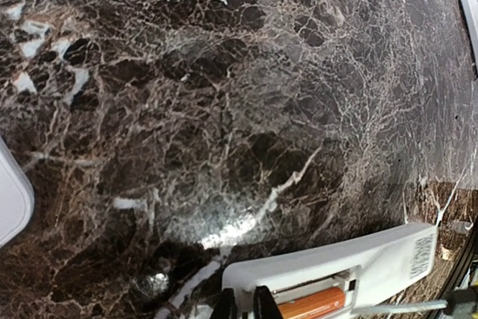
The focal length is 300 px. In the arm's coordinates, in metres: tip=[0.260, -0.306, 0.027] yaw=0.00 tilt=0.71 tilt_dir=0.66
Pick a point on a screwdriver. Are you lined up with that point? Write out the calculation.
Screwdriver: at (470, 300)
Where the gripper would land if it went straight down: (220, 281)
Error right in the picture ≈ 0.082 m
Error up in the picture ≈ -0.018 m
Picture right, in the arm's axes = (cos(yaw), sin(yaw)) = (cos(0.00), sin(0.00)) = (1.000, 0.000)
Picture up, in the arm's axes = (-sin(yaw), cos(yaw)) = (0.000, 1.000)
Move = error right × picture right + error up × picture up = 0.082 × (1.000, 0.000) + (-0.018) × (0.000, 1.000) = (0.082, -0.018) m
New position = tip + move = (0.260, -0.306) + (0.082, -0.018) = (0.342, -0.324) m
Distance to move = √(0.082² + (-0.018)²) = 0.084 m
Lined up (within 0.02 m)? 0.084 ≥ 0.02, so no
